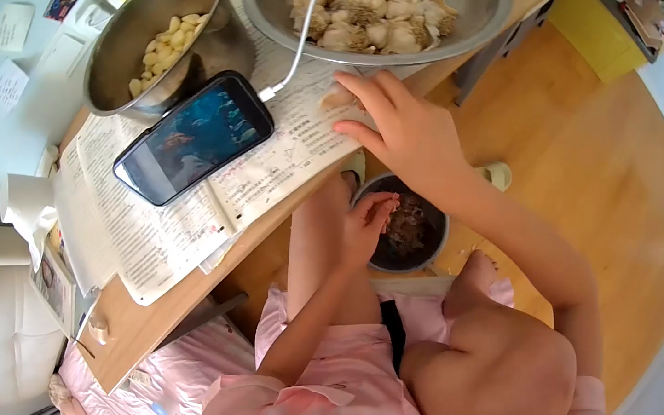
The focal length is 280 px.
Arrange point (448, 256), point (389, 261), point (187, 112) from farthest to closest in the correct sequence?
point (448, 256)
point (389, 261)
point (187, 112)

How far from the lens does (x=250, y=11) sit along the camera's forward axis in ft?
0.715

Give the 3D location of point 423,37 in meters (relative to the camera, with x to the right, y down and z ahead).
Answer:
(0.091, -0.173, 0.239)

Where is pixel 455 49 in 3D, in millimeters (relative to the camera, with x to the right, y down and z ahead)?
(98, -129, 187)

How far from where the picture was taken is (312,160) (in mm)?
261

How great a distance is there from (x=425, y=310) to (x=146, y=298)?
1.645 ft

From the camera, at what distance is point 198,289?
304mm

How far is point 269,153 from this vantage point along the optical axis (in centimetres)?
26.6

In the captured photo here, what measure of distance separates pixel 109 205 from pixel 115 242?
0.052 metres

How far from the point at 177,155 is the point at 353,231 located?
0.913 feet

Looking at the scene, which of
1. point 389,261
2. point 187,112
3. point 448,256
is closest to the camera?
point 187,112

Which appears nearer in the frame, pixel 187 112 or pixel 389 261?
pixel 187 112

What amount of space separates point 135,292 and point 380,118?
13.94 inches

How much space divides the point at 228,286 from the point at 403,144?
38.31 inches

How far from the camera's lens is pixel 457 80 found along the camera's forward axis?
92.8 centimetres

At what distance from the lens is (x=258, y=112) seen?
23.7 cm

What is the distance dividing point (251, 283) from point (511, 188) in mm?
1078

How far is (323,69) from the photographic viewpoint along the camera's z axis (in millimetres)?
280

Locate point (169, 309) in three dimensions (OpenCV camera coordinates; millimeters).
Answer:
(-213, 132, 308)

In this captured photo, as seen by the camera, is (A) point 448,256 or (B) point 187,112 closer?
(B) point 187,112

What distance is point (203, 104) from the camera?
0.211m

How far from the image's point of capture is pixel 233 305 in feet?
3.116
